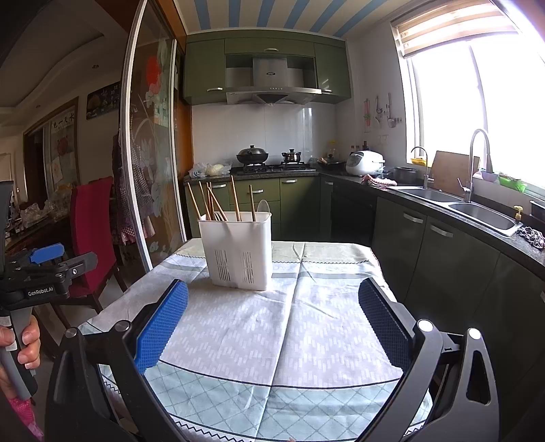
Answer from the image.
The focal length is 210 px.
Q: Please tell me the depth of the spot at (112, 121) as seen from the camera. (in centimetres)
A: 183.5 centimetres.
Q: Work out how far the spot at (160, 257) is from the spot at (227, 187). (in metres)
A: 0.918 metres.
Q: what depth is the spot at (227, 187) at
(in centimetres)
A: 183.5 centimetres.
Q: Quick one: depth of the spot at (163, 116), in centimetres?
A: 126.4 centimetres.
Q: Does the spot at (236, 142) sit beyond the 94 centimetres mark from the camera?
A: Yes.
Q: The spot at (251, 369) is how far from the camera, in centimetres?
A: 24.9 centimetres.
